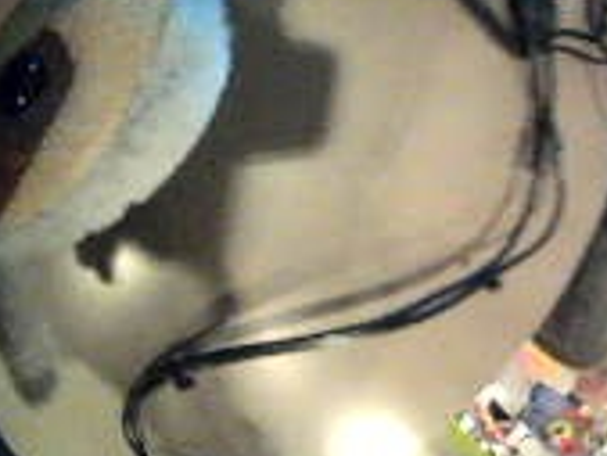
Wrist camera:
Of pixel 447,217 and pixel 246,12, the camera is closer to pixel 246,12.
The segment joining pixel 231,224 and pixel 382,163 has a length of 6.2 cm.
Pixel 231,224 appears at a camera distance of 10.6 cm.
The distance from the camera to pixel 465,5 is 9.2 cm.
